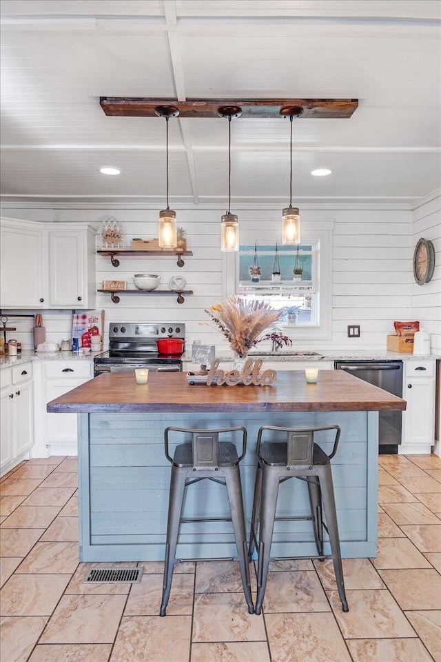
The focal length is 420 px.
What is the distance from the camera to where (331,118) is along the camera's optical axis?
261 cm

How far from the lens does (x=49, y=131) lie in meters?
2.83

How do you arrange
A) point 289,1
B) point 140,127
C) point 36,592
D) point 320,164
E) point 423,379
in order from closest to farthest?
1. point 289,1
2. point 36,592
3. point 140,127
4. point 320,164
5. point 423,379

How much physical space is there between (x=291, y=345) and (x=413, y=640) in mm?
3093

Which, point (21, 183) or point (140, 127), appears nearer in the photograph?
point (140, 127)

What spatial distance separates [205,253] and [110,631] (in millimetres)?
3561

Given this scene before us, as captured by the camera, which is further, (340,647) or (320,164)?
(320,164)

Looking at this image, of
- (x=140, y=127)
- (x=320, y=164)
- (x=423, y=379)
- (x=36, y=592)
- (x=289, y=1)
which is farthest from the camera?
(x=423, y=379)

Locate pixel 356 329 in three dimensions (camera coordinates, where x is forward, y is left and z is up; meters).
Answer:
(4.68, -1.52, 0.01)

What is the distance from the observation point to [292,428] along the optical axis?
1856 millimetres

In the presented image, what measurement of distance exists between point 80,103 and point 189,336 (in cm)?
264

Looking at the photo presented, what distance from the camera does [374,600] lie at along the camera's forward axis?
200cm

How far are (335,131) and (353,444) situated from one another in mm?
2027

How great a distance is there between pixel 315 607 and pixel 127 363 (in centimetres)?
260

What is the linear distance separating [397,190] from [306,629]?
3798 mm

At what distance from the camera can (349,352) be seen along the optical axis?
14.4ft

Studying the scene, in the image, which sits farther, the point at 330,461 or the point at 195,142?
the point at 195,142

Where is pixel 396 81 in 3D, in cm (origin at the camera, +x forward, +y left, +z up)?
(221, -93, 131)

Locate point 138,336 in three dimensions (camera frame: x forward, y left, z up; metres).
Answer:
(4.60, 0.90, -0.06)

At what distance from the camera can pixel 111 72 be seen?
7.01ft

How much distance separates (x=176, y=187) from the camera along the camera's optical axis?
404 centimetres

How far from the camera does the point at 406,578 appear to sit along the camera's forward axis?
7.14 feet

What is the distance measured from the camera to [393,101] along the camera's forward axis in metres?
2.42
